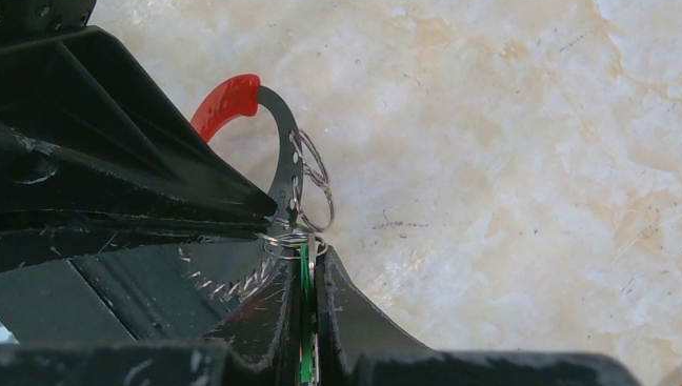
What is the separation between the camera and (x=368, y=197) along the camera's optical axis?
26.4cm

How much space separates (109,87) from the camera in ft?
0.448

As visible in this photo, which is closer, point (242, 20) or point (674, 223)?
point (242, 20)

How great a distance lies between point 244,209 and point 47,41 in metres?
0.068

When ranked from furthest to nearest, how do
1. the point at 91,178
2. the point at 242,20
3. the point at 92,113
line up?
the point at 242,20 > the point at 92,113 > the point at 91,178

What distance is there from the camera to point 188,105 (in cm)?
25.4

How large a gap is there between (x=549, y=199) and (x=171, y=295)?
228mm

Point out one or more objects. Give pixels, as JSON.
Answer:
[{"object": "grey keyring", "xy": [281, 150]}, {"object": "thin green key", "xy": [306, 340]}]

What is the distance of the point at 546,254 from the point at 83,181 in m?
0.252

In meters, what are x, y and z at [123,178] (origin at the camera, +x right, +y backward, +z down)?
(-0.051, -0.105, -0.003)

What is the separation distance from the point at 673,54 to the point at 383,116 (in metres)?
0.172

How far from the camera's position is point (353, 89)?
0.849 feet

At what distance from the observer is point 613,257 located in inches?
10.80

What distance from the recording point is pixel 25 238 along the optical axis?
99 millimetres

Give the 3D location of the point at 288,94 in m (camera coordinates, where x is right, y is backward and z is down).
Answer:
(-0.030, -0.257, -0.056)

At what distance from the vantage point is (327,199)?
26.1cm

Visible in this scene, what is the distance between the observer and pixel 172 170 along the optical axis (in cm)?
12.8

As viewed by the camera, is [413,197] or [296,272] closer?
[296,272]
